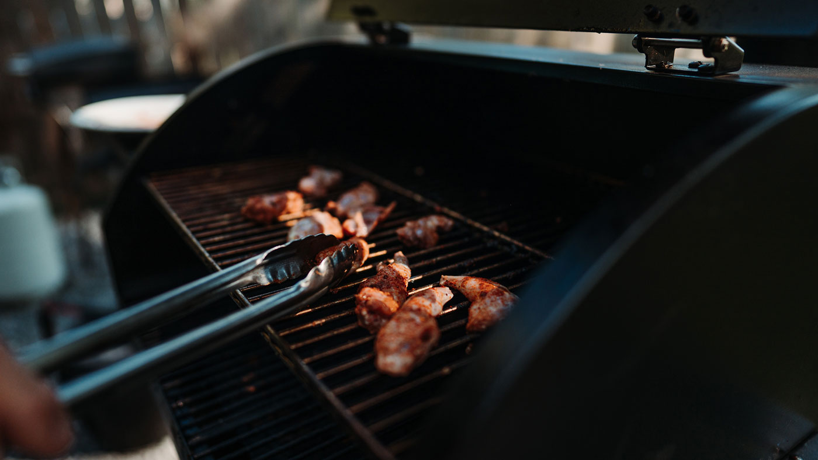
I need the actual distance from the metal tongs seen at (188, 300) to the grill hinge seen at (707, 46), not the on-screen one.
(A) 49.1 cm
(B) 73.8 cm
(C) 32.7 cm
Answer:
A
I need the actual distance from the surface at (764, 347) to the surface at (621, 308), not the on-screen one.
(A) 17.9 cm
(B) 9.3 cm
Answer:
A
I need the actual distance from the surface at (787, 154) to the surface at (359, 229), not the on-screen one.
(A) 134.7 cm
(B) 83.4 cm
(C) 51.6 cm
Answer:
C
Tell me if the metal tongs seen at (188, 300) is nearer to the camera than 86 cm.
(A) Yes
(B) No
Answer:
A
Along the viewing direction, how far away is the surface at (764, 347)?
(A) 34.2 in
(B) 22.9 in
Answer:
B
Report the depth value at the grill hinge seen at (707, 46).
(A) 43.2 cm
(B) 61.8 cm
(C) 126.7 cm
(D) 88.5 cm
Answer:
B
